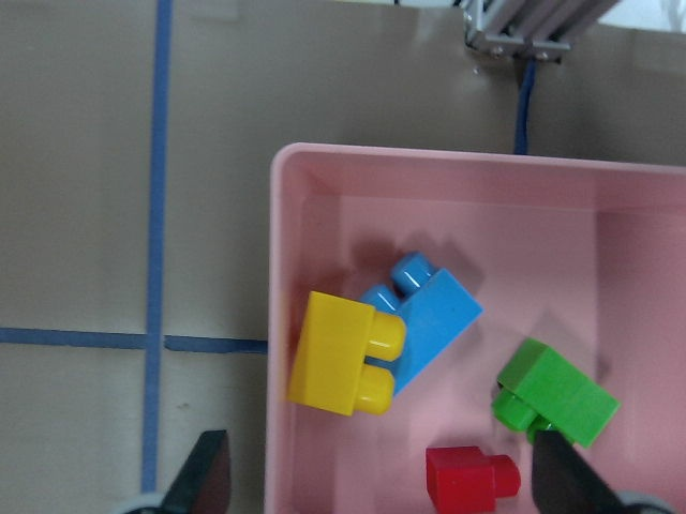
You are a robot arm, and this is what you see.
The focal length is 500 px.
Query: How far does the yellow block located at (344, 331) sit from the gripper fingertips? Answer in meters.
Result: Looks like 0.118 meters.
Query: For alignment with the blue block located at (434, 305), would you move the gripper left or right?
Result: Confirmed: right.
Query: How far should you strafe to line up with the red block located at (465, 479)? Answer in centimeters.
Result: 6.2 centimeters right or so.
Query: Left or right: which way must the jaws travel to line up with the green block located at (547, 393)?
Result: Hmm, right.
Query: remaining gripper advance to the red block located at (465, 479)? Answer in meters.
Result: I'd say 0.143 meters.
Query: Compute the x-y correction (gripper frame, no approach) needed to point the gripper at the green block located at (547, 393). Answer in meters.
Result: Move the gripper 0.113 meters right and 0.044 meters down.
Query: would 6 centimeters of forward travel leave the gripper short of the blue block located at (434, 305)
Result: Yes.
